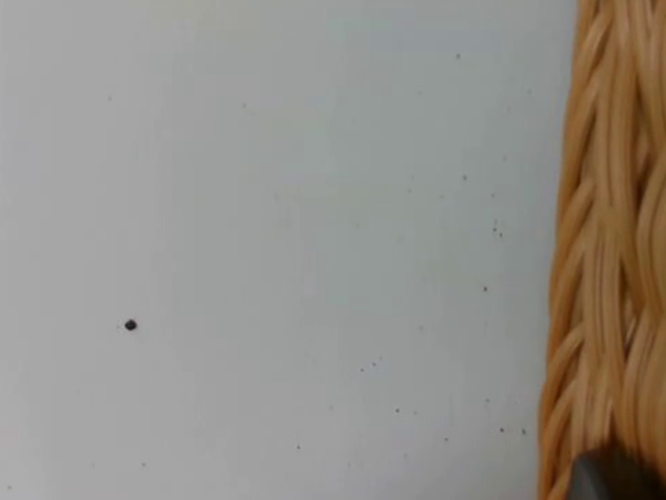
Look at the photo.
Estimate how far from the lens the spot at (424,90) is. 0.197 meters
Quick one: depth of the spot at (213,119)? 0.175 meters
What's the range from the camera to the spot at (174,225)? 0.171 meters
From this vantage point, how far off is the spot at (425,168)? 0.197 meters
